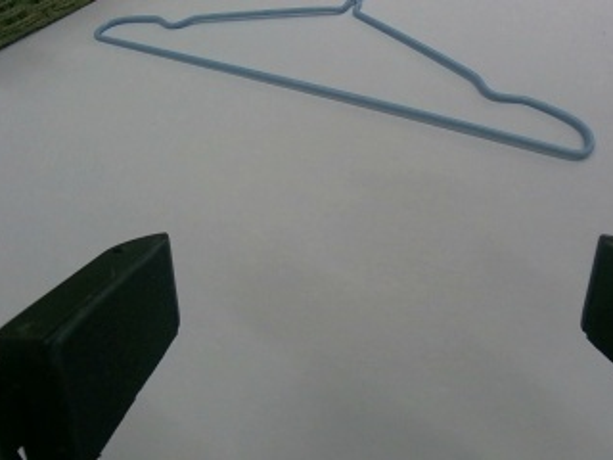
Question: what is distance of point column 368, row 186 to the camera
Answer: I'd say 23.9 centimeters.

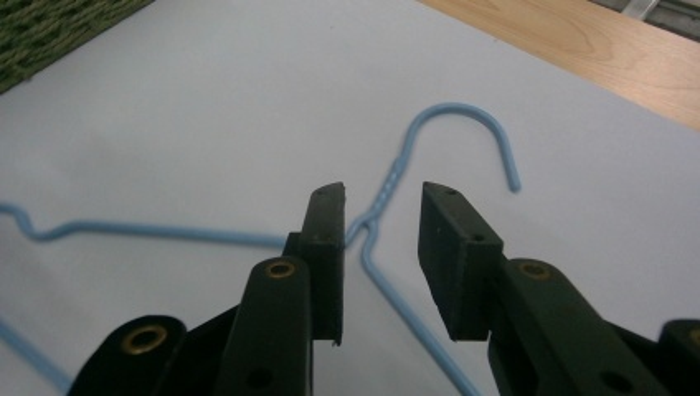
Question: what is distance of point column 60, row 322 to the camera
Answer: I'd say 15.2 centimeters.

